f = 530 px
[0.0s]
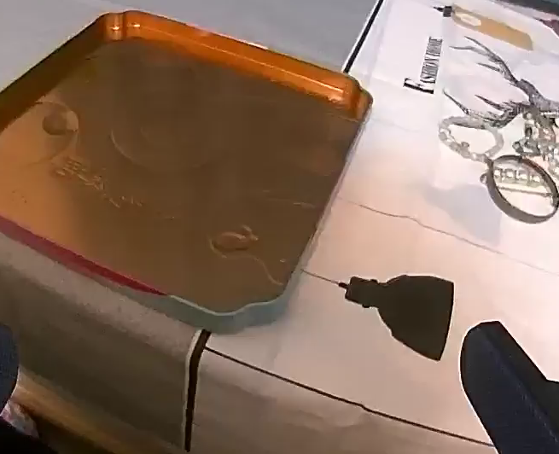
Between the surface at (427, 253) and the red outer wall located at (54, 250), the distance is 0.222 meters.
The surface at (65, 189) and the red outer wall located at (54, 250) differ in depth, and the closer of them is the red outer wall located at (54, 250).
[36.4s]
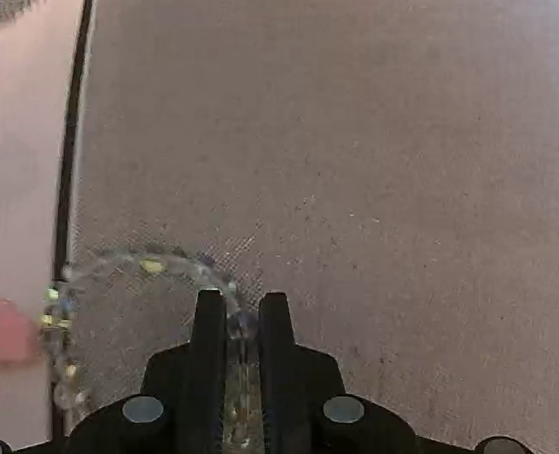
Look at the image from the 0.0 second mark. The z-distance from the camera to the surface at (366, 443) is 0.261 meters.
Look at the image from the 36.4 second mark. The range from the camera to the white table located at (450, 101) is 0.188 meters.
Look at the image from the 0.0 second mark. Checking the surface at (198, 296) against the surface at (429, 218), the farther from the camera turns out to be the surface at (429, 218).
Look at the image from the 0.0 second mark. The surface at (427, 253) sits 0.323 meters from the camera.
